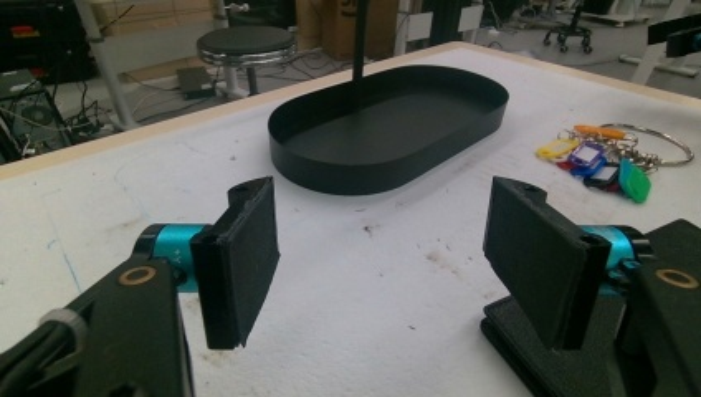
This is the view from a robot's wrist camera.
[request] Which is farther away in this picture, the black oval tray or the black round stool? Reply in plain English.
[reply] The black round stool is further away.
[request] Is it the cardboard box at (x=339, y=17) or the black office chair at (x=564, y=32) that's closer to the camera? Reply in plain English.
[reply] The cardboard box.
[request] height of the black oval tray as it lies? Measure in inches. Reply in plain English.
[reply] It's 1.2 inches tall.
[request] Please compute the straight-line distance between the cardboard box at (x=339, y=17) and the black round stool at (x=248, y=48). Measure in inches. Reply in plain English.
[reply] ~62.2 inches
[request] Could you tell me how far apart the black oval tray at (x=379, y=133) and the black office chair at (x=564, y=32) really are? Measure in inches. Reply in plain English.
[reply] Just about 141.2 inches.
